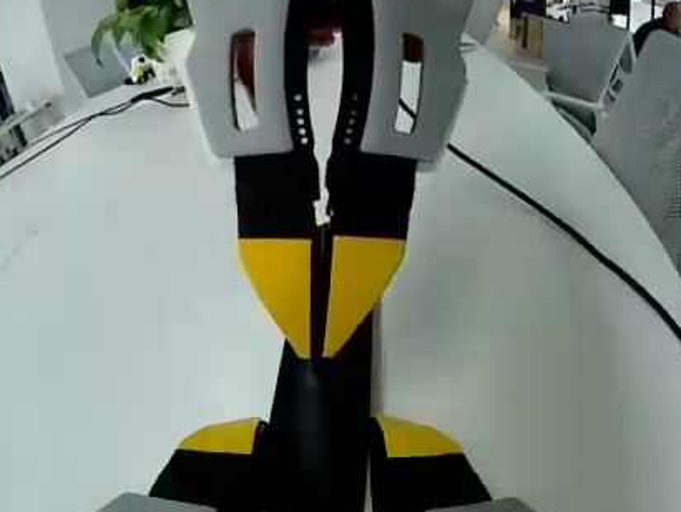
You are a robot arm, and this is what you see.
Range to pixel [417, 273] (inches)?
7.4 inches
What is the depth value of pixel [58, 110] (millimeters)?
2084 millimeters
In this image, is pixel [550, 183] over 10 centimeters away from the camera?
Yep
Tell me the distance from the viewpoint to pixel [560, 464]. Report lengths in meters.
0.104 meters
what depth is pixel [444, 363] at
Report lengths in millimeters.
149 millimeters
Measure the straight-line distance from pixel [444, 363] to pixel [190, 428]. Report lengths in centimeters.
11.7 centimeters
